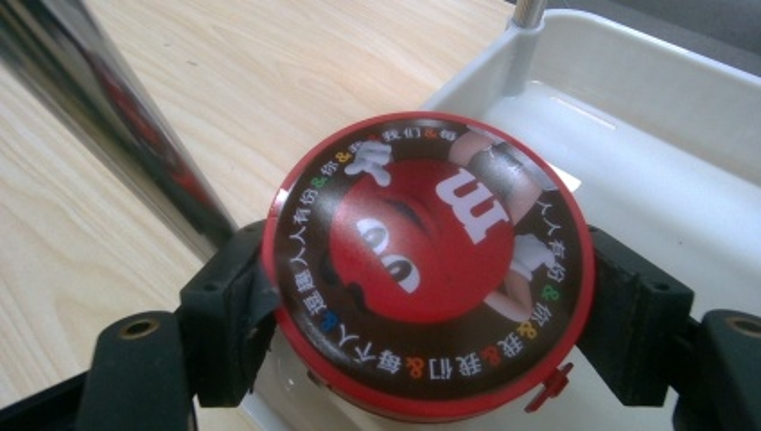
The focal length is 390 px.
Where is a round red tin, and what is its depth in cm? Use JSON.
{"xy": [429, 261], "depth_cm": 7.6}
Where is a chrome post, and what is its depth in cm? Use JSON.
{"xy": [108, 115], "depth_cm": 5.4}
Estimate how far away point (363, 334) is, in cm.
7.0
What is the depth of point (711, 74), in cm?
16.5
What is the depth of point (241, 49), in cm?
27.8
